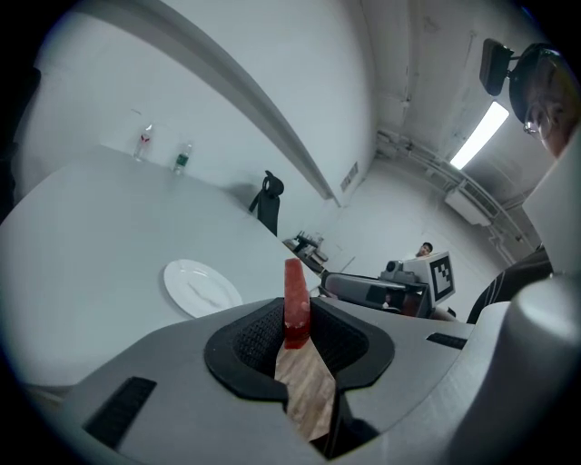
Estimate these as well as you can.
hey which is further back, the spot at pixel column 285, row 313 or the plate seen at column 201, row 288 The plate seen at column 201, row 288 is farther.
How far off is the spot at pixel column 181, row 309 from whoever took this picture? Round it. It's roughly 17 cm from the lens.
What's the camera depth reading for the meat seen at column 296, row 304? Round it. 10 cm, roughly.
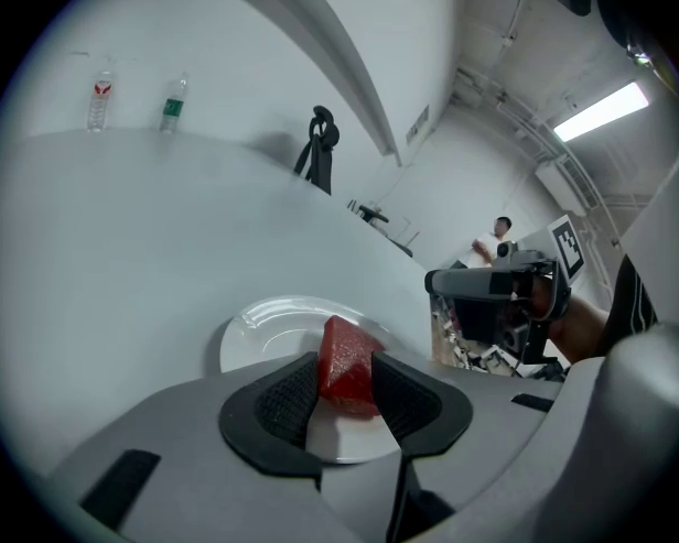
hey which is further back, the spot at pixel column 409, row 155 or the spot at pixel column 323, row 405 The spot at pixel column 409, row 155 is farther.
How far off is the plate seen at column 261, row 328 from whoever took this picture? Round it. It's roughly 10 cm from the lens.
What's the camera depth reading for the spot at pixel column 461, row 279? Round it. 13 cm, roughly.
